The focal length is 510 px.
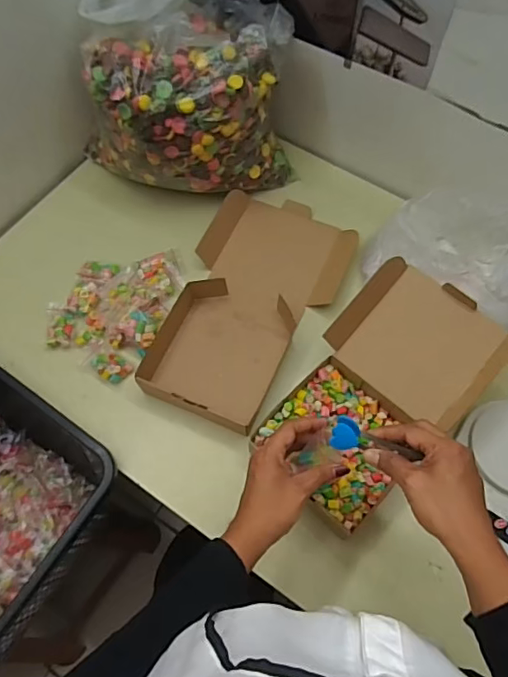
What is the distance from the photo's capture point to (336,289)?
29.36 inches

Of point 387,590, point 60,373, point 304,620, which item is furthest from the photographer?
point 60,373

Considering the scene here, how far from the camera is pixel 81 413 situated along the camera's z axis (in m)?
0.67

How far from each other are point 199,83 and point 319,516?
0.56 metres

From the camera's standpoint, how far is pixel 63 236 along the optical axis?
80.5 centimetres

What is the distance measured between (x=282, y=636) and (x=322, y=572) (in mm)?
251

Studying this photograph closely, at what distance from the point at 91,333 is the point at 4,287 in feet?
0.52

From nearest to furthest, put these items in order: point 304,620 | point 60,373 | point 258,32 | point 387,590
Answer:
point 304,620
point 387,590
point 258,32
point 60,373

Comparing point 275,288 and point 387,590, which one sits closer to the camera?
point 387,590

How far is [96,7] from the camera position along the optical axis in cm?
67.1

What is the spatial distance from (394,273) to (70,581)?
89.4cm

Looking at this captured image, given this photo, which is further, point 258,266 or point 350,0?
point 258,266

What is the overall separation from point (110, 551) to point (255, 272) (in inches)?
28.56

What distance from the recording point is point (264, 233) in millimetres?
804

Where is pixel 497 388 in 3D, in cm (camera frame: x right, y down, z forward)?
(33.1, 6.8, 69.2)

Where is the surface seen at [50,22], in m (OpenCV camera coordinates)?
(-0.282, -0.439, 0.707)

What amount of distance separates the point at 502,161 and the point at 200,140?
42.9 cm

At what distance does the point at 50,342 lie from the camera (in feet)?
2.33

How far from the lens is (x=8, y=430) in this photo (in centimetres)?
92.5

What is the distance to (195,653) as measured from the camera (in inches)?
12.19

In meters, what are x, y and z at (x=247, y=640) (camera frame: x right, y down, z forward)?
(-0.004, 0.197, 0.333)

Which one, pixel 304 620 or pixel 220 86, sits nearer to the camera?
pixel 304 620

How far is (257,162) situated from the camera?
2.581 ft
